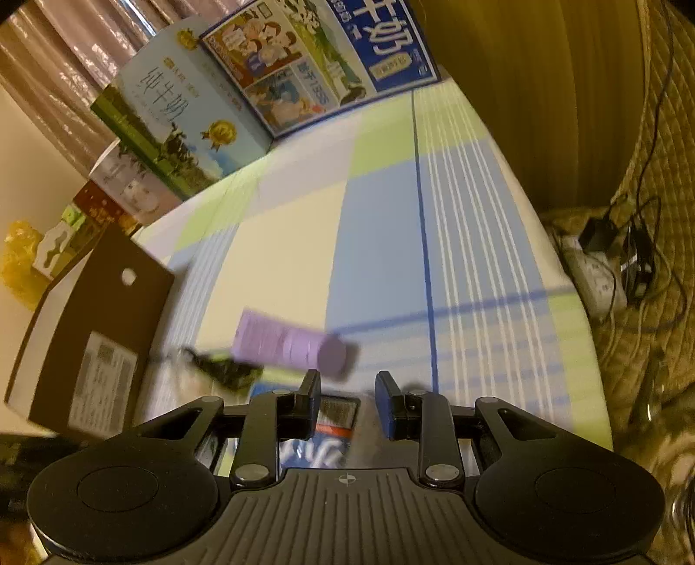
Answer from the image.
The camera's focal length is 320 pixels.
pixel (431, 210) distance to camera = 24.2 cm
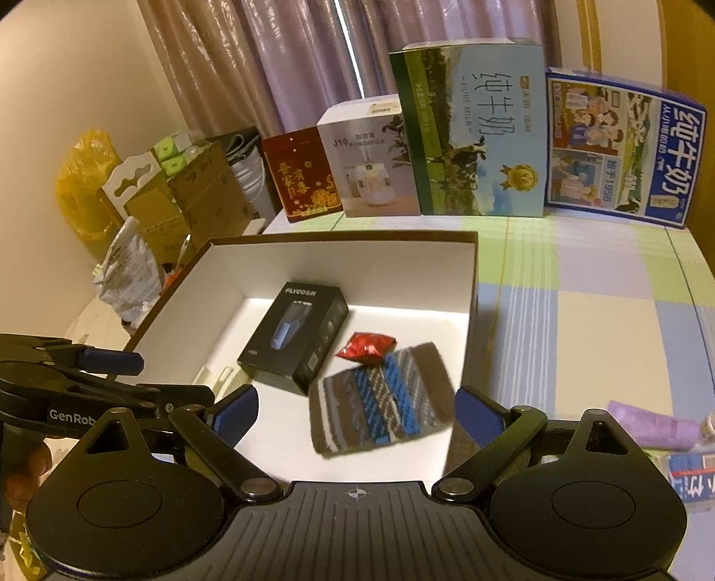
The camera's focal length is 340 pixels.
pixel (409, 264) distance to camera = 34.5 cm
